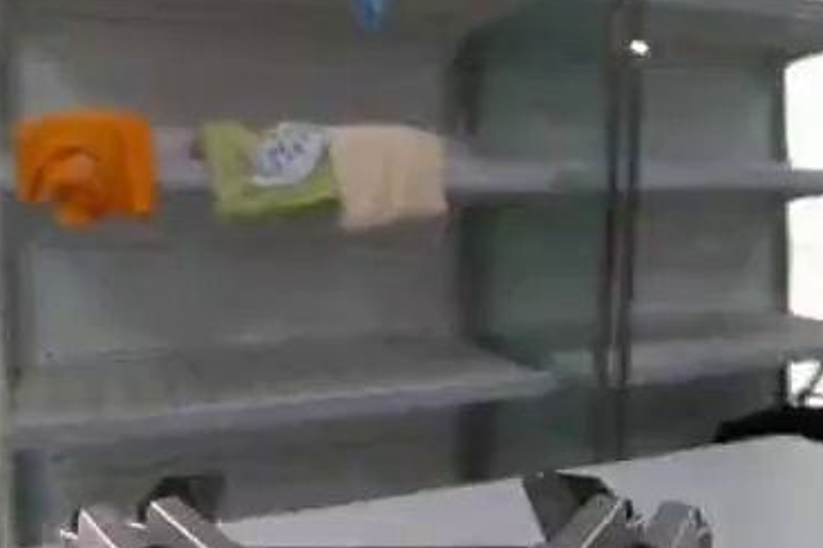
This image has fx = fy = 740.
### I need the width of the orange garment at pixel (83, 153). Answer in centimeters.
17.9 centimetres

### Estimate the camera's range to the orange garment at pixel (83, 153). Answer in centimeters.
99.7 centimetres

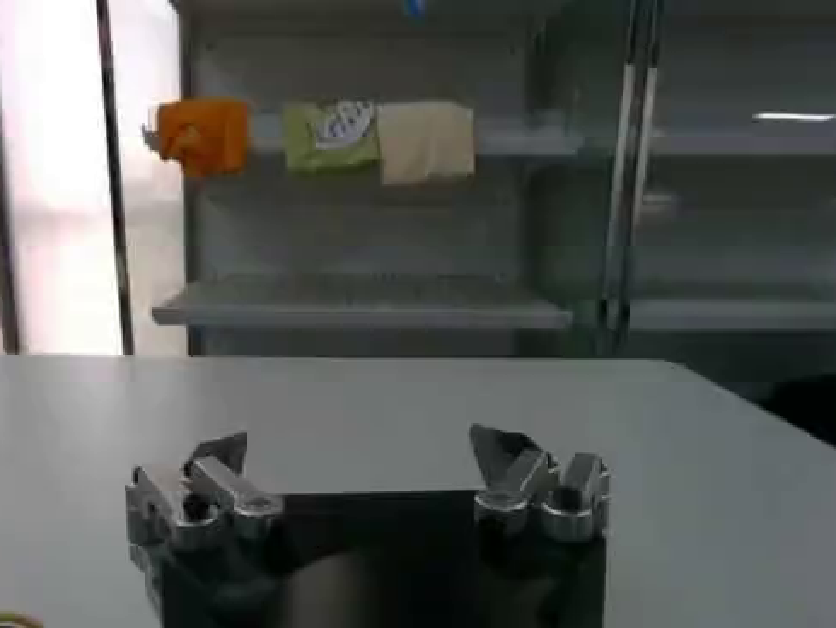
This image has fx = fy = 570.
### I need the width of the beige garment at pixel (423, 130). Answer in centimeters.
18.8 centimetres

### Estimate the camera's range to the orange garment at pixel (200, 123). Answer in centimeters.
111.6 centimetres

